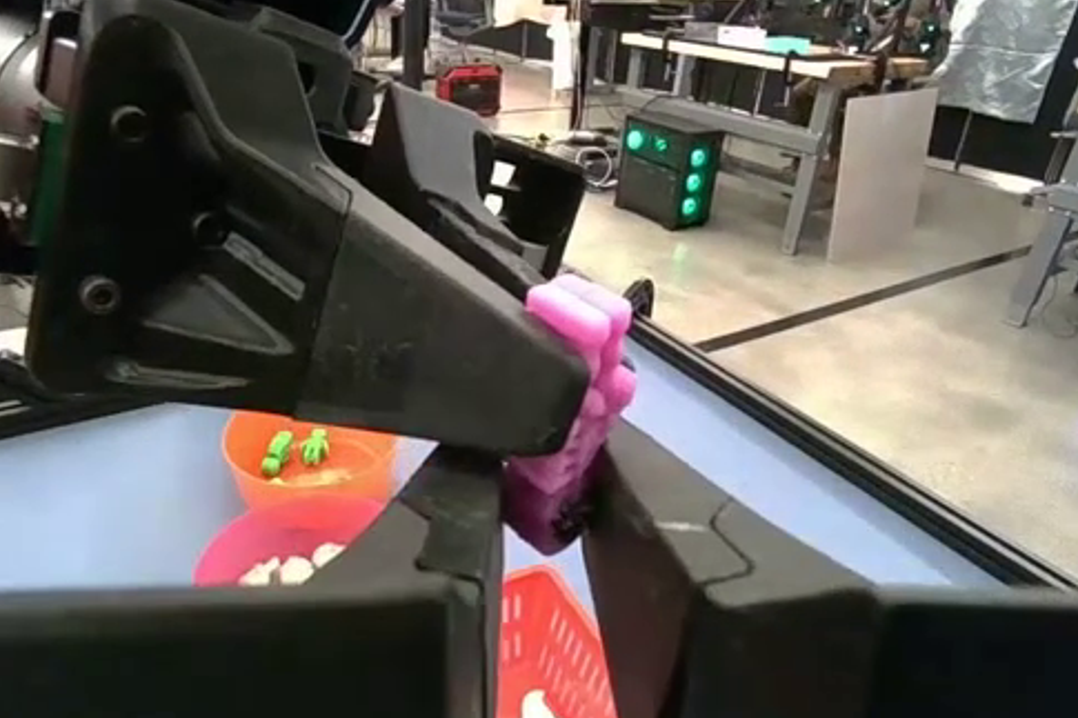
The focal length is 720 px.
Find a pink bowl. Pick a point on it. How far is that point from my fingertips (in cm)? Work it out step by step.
Where the fingertips would meet: at (545, 455), depth ≈ 10.9 cm
Pink bowl: at (281, 530), depth ≈ 42.3 cm
Forward = object depth − fingertip depth = 42.3 − 10.9 = 31.4 cm
Right of the fingertips ≈ -12.6 cm
Down from the fingertips ≈ 9.8 cm
Straight-line distance = √(forward² + right² + down²) = √(31.4² + (-12.6)² + 9.8²) = 35.2 cm
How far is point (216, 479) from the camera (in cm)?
50.8
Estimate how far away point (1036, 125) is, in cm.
363.3
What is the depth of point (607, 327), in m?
0.085
